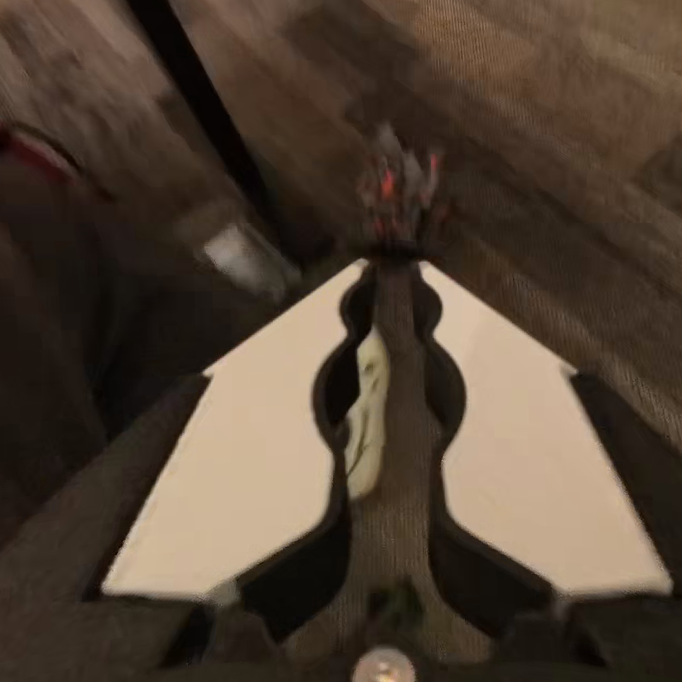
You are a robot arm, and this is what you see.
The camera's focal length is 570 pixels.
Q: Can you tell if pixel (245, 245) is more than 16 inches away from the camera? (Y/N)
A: Y.
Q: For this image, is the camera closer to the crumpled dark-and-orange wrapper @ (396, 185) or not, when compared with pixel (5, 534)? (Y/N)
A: N.
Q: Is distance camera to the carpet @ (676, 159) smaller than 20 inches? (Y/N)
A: N.
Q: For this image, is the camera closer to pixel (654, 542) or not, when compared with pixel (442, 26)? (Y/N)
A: Y.
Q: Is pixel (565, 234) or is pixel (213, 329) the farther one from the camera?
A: That would be pixel (565, 234).
